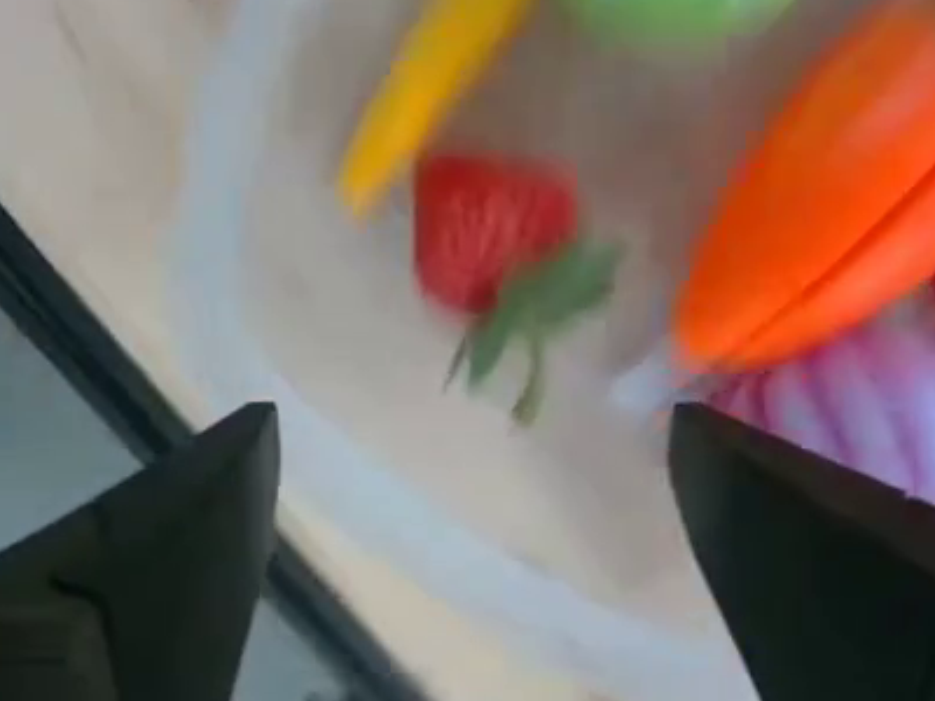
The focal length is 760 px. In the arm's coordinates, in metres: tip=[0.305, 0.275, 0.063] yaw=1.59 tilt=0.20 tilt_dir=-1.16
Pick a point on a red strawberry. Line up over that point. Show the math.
Red strawberry: at (499, 204)
Spot straight below the gripper: (526, 297)
Error right in the image ≈ -0.007 m
Error up in the image ≈ 0.020 m
Image right, in the arm's axes = (cos(yaw), sin(yaw)) = (cos(1.59), sin(1.59)) = (-0.019, 1.000)
Image up, in the arm's axes = (-sin(yaw), cos(yaw)) = (-1.000, -0.019)
Move = error right · image right + error up · image up = -0.007 · (-0.019, 1.000) + 0.020 · (-1.000, -0.019) = (-0.020, -0.007) m
Goal = tip + move = (0.305, 0.275) + (-0.020, -0.007) = (0.285, 0.268) m
Length of the move = √((-0.020)² + (-0.007)²) = 0.021 m
Lined up before the move (within 0.02 m)? 0.021 ≥ 0.02, so no
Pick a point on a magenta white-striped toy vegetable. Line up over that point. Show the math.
Magenta white-striped toy vegetable: at (882, 400)
Spot straight below the gripper: (526, 297)
Error right in the image ≈ 0.068 m
Error up in the image ≈ -0.011 m
Image right, in the arm's axes = (cos(yaw), sin(yaw)) = (cos(1.59), sin(1.59)) = (-0.019, 1.000)
Image up, in the arm's axes = (-sin(yaw), cos(yaw)) = (-1.000, -0.019)
Move = error right · image right + error up · image up = 0.068 · (-0.019, 1.000) + (-0.011) · (-1.000, -0.019) = (0.010, 0.068) m
Goal = tip + move = (0.305, 0.275) + (0.010, 0.068) = (0.315, 0.343) m
Length of the move = √(0.010² + 0.068²) = 0.069 m
Lined up before the move (within 0.02 m)? 0.069 ≥ 0.02, so no
